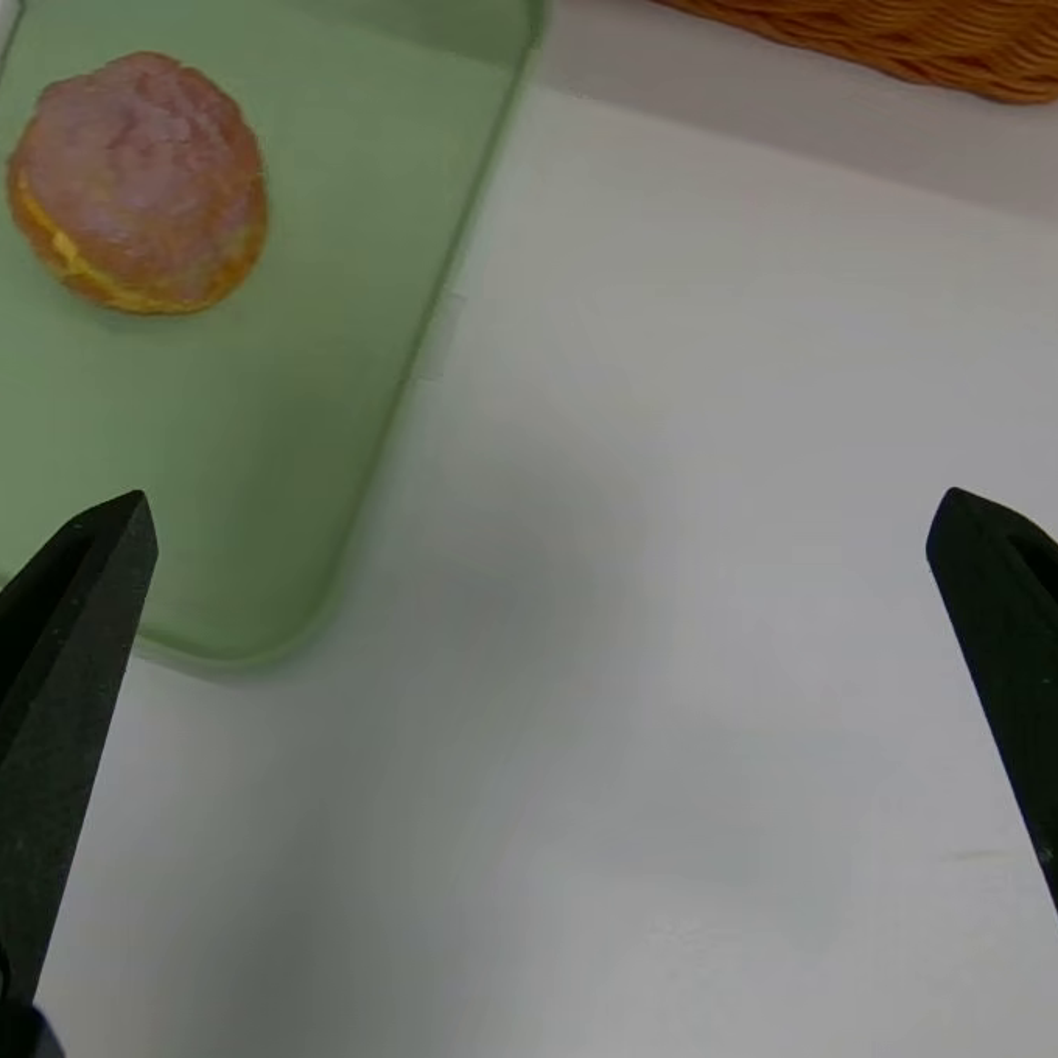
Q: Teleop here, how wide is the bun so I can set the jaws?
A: around 0.074 m
